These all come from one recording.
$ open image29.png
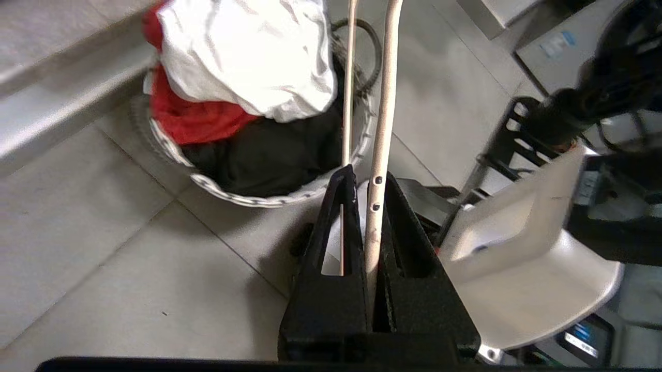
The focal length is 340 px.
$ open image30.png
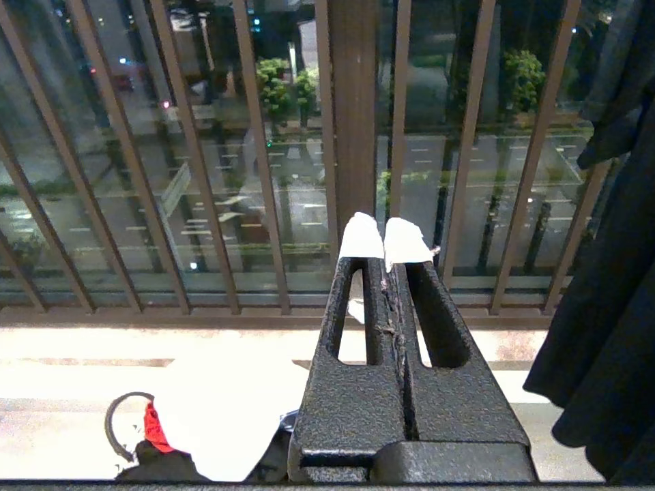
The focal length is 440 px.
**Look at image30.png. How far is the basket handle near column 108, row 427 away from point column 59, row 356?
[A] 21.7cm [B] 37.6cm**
B

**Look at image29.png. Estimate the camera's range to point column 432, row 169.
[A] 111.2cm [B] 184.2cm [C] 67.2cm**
A

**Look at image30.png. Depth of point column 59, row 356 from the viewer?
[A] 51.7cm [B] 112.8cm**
B

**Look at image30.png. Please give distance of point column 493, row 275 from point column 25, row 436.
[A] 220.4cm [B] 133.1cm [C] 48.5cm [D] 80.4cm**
B

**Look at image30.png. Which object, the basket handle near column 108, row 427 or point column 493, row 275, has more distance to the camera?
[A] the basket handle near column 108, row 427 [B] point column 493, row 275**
B

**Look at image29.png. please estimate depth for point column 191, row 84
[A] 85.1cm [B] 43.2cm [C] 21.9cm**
B

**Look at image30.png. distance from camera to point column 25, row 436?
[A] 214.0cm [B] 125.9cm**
B

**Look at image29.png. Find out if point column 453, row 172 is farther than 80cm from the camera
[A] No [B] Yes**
B

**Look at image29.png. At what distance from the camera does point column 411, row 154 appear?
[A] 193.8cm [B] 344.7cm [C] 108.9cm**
C

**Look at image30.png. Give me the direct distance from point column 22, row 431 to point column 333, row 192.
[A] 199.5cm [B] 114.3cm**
B

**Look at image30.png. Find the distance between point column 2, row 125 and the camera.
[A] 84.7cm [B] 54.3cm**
A

